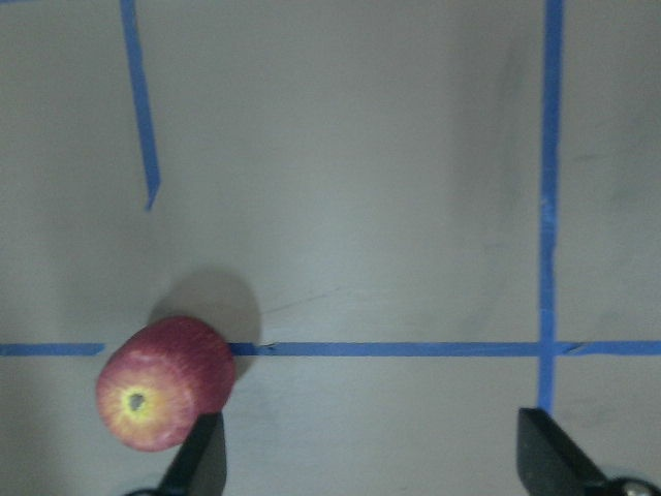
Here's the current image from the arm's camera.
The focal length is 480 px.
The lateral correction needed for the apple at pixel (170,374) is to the left.
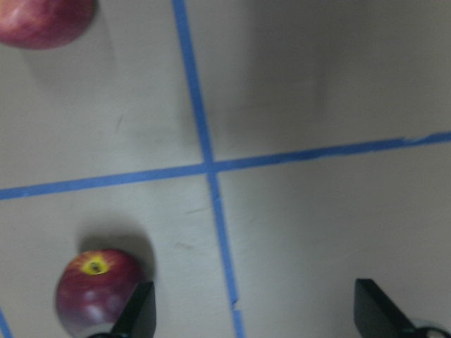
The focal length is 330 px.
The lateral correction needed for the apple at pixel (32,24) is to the left.
